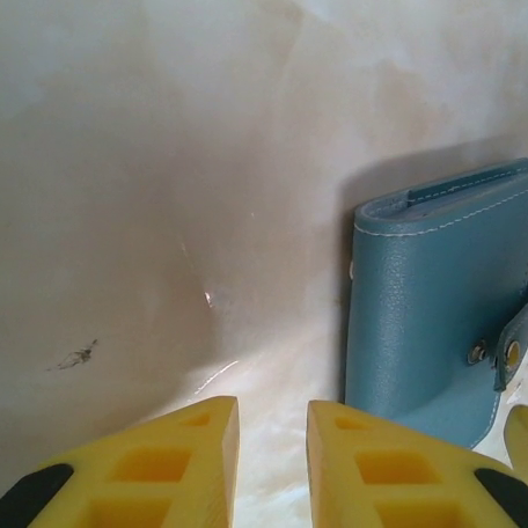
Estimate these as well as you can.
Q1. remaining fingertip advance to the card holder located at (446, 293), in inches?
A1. 1.2

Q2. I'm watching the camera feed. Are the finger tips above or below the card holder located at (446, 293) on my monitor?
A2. Below.

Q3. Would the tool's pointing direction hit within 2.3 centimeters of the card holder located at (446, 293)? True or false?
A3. False.

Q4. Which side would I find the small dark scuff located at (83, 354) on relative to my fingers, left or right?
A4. left

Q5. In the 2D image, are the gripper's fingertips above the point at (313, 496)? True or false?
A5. True.

